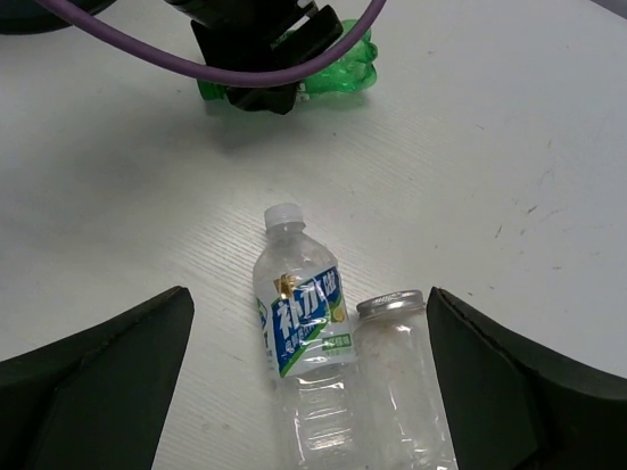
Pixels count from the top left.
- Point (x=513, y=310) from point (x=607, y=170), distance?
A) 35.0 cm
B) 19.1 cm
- B) 19.1 cm
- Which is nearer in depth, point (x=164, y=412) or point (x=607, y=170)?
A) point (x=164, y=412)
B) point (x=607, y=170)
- A) point (x=164, y=412)
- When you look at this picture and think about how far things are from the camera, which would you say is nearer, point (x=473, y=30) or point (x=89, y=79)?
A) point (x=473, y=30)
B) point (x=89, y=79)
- B) point (x=89, y=79)
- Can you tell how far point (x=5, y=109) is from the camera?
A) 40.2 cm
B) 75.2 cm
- A) 40.2 cm
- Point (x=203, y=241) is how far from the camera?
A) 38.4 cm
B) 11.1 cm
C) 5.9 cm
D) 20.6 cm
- A) 38.4 cm
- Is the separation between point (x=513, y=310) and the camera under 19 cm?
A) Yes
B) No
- B) No
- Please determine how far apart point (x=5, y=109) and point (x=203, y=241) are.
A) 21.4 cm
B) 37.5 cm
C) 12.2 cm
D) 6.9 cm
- A) 21.4 cm
